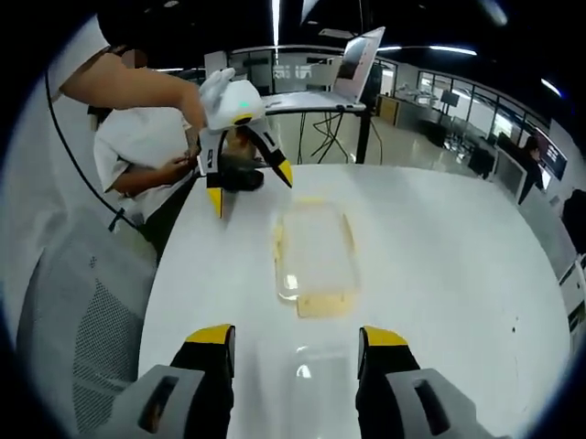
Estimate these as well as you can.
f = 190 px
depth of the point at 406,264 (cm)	25
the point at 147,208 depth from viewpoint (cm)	55
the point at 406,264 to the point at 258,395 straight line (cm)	25
